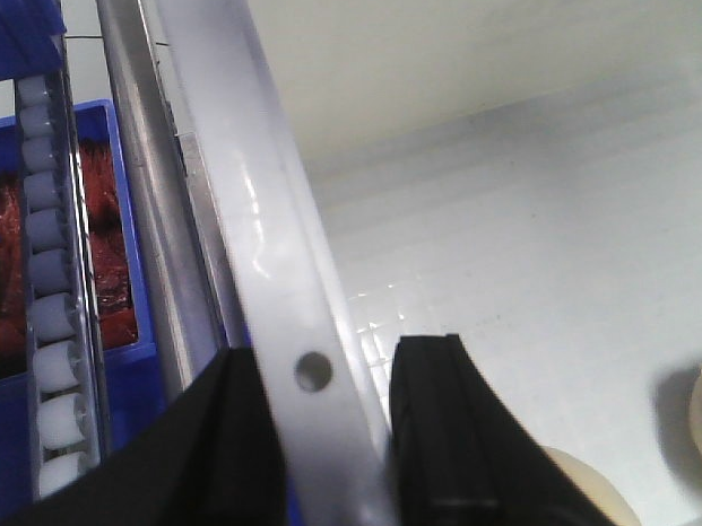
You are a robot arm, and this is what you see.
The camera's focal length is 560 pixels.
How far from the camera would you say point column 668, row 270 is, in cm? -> The camera is 34.4 cm from point column 668, row 270.
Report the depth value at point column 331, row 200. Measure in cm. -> Close to 33.0 cm.
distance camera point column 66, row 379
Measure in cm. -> Maybe 35.1 cm.
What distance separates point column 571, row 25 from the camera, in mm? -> Roughly 296 mm from the viewpoint.
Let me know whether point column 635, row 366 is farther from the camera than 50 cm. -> no
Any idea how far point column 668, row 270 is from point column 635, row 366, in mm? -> Just about 65 mm.
